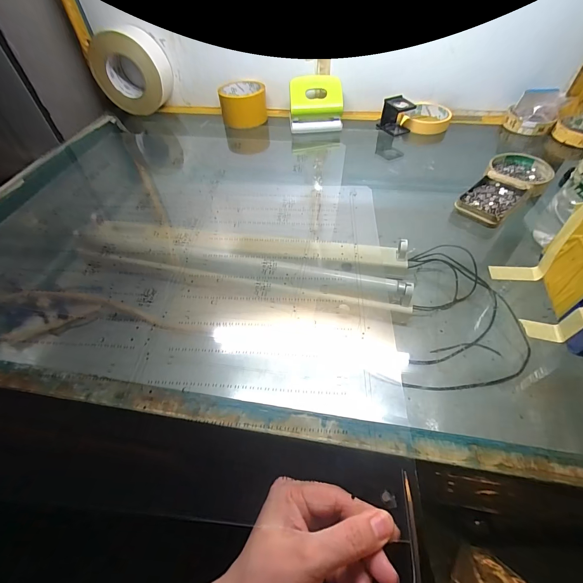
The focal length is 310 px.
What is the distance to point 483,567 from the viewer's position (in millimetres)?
767

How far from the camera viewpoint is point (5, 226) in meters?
0.498

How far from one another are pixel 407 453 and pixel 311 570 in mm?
105

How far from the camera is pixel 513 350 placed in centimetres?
46.5

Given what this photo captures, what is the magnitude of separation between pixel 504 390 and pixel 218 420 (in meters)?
0.392

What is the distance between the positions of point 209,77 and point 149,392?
0.655 metres

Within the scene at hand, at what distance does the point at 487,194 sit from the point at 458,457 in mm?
358

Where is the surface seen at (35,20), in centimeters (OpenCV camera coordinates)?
(-58.1, -61.4, 69.3)

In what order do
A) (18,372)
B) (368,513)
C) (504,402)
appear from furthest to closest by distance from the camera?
(504,402) → (18,372) → (368,513)

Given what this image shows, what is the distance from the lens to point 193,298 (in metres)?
0.336

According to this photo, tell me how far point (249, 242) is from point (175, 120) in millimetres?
529

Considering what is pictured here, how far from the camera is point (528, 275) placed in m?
0.343

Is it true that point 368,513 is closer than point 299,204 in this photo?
Yes

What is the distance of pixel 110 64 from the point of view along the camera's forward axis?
24.32 inches

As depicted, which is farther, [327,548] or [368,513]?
[368,513]

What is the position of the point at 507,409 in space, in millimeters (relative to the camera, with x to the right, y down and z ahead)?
(291, 159, 412)

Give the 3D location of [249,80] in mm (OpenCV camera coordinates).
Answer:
(-84, -421, 612)

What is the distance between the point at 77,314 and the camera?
0.539 metres

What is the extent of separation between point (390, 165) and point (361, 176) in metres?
0.073

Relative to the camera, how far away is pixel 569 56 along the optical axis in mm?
540

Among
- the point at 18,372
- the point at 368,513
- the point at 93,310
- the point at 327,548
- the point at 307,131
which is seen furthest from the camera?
the point at 307,131

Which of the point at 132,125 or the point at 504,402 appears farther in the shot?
the point at 132,125

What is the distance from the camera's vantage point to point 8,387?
0.935 feet
